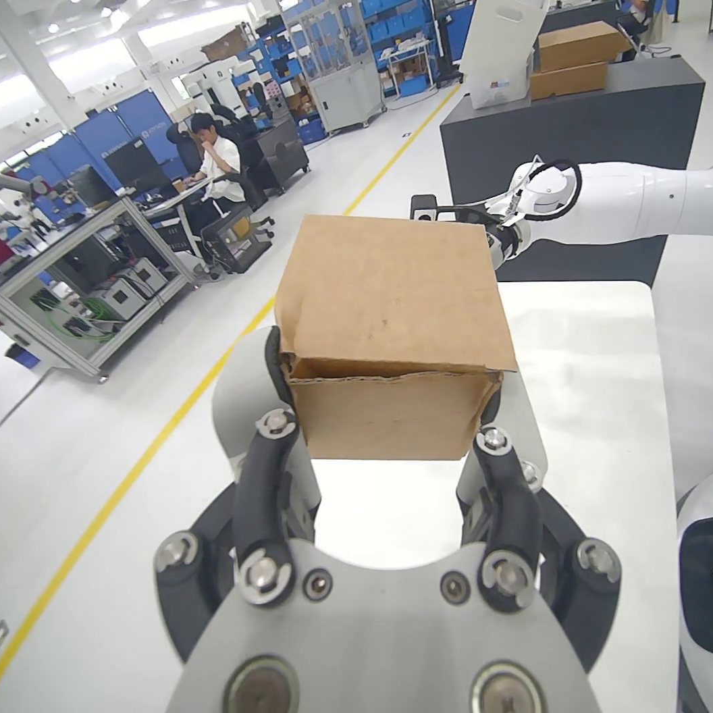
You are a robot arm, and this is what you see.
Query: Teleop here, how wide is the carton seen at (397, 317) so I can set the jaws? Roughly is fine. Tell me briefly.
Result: Somewhere near 0.07 m.
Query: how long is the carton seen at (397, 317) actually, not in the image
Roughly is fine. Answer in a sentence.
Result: It's 0.10 m long.
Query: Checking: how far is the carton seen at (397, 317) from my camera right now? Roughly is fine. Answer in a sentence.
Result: It's about 0.10 m away.
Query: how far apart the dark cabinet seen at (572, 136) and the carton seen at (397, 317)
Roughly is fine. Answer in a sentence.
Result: It's about 1.21 m.
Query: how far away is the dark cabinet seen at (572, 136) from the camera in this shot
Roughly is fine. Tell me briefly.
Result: Roughly 0.94 m.
